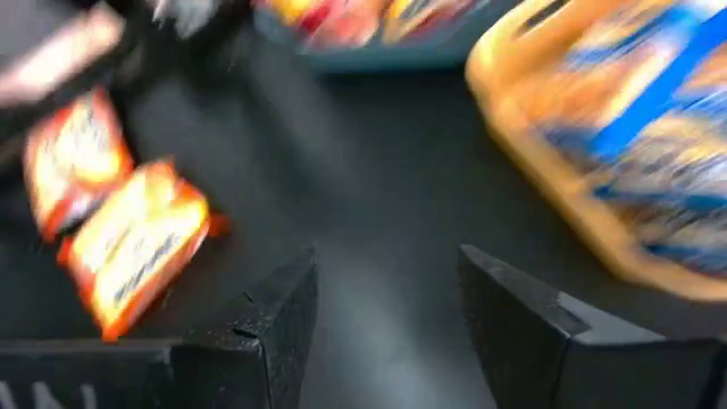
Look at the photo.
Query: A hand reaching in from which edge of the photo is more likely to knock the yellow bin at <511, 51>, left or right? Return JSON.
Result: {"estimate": "right"}
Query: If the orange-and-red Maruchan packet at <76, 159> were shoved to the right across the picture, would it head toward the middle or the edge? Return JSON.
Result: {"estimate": "the middle"}
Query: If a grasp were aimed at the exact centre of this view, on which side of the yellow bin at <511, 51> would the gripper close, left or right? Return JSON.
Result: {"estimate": "left"}
